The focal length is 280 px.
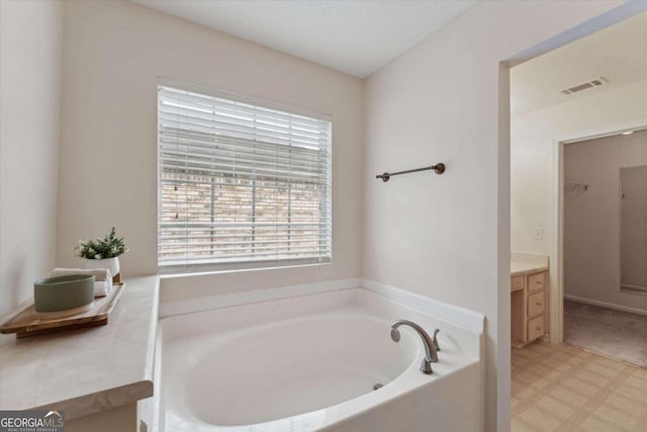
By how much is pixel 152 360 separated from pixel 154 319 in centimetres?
30

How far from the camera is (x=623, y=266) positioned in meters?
3.73

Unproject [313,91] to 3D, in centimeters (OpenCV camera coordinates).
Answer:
(-7, -97, 217)

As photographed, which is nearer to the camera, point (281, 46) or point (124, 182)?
point (124, 182)

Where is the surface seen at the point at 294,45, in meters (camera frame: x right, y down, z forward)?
(-0.20, -1.19, 1.94)

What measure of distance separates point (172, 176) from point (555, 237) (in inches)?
140

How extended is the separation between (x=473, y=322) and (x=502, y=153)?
903 mm

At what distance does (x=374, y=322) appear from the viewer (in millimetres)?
2021

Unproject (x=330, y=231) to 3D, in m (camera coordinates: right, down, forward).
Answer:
(0.05, 0.12, 2.28)

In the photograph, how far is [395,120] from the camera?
2084 mm

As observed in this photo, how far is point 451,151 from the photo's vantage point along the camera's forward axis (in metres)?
1.67

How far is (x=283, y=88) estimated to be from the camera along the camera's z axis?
2.04 m

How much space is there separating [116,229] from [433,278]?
1.88 metres

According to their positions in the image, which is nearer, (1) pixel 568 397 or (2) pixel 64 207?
(2) pixel 64 207

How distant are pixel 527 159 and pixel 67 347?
398 cm

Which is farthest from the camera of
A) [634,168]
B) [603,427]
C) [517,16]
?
[634,168]

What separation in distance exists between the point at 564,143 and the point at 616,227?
6.09 ft

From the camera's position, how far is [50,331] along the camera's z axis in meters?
0.77

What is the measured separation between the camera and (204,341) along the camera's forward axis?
5.40ft

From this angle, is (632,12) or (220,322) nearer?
(632,12)

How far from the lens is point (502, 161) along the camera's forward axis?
1.43 metres

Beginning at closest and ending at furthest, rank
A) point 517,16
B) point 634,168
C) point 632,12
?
point 632,12, point 517,16, point 634,168

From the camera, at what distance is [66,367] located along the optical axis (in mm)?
620
